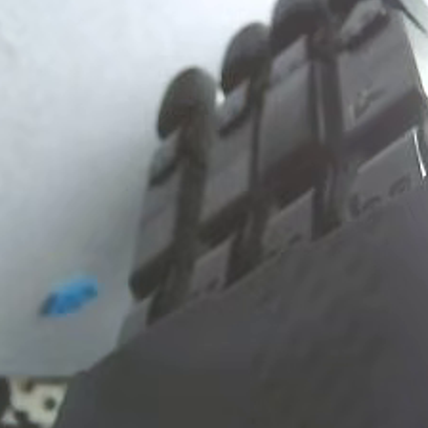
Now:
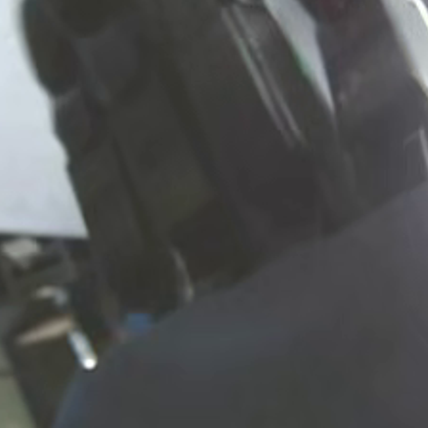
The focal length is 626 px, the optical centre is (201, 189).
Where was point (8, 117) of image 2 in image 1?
out of view
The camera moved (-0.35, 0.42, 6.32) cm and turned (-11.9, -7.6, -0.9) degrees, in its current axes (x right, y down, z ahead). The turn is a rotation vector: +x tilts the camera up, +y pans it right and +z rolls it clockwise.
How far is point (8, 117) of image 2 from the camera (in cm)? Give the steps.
Same point in image 1: out of view, so can't triangulate
Depth by eye ~ 37.2 cm
